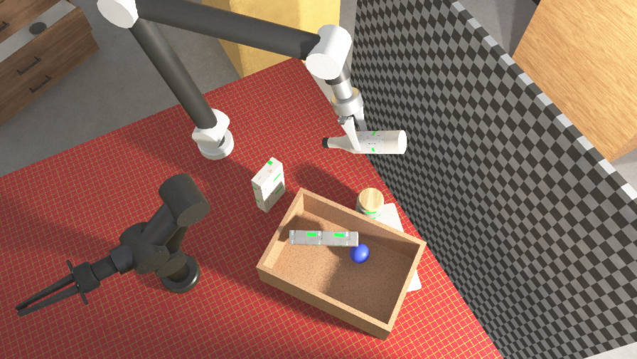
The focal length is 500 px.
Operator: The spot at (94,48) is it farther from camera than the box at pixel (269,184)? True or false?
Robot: True
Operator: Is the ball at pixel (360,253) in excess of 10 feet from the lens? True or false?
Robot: False
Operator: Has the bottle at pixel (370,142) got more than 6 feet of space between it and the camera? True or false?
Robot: False
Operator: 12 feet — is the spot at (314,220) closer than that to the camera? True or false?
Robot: True
